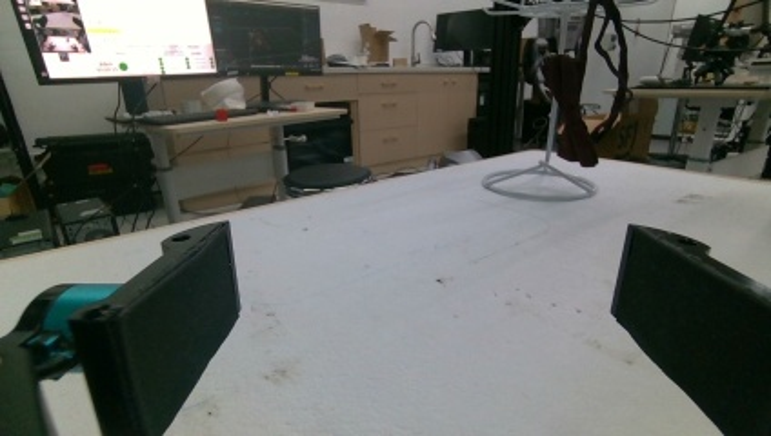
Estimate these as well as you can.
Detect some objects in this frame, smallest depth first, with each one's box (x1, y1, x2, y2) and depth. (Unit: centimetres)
1. white desk: [0, 153, 771, 436]; 25.4 cm
2. black storage box: [0, 211, 58, 260]; 120.4 cm
3. computer monitor: [11, 0, 216, 85]; 128.6 cm
4. black round stool: [284, 164, 371, 198]; 136.2 cm
5. white desk: [633, 85, 771, 174]; 163.9 cm
6. white desk: [142, 107, 345, 222]; 172.0 cm
7. computer monitor: [207, 0, 324, 76]; 177.2 cm
8. cardboard box: [0, 176, 36, 220]; 189.1 cm
9. cardboard box: [584, 98, 658, 162]; 220.1 cm
10. black storage box: [35, 133, 155, 214]; 224.3 cm
11. wooden drawer cabinet: [271, 74, 356, 102]; 277.0 cm
12. wooden drawer cabinet: [358, 74, 418, 94]; 291.9 cm
13. wooden drawer cabinet: [358, 94, 418, 131]; 300.9 cm
14. wooden drawer cabinet: [360, 125, 418, 167]; 310.9 cm
15. cardboard box: [360, 24, 396, 64]; 311.6 cm
16. computer monitor: [435, 9, 495, 65]; 333.5 cm

